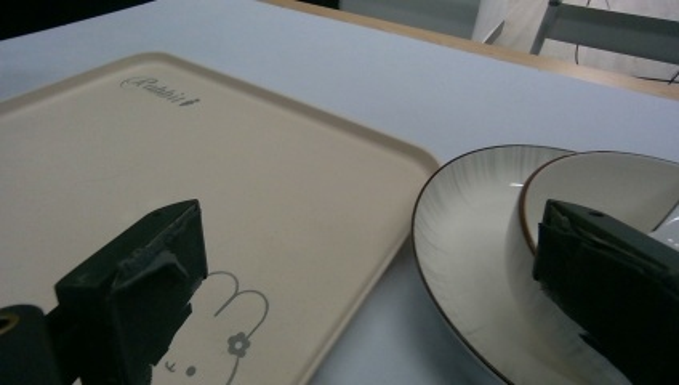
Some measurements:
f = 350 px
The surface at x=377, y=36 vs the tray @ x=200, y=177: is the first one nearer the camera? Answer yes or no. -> no
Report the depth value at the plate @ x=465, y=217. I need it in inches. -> The range from the camera to the plate @ x=465, y=217 is 8.9 inches.
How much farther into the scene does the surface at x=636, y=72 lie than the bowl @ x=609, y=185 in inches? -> Compared with the bowl @ x=609, y=185, the surface at x=636, y=72 is farther from the lens by 60.2 inches.
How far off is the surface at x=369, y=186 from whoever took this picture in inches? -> The picture puts the surface at x=369, y=186 at a depth of 10.1 inches.
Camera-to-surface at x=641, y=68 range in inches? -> The depth of the surface at x=641, y=68 is 66.2 inches.
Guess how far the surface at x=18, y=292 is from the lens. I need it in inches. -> The surface at x=18, y=292 has a depth from the camera of 7.6 inches.
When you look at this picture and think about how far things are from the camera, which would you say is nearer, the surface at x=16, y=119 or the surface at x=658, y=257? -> The nearer to the camera, of the surface at x=16, y=119 and the surface at x=658, y=257, is the surface at x=658, y=257.
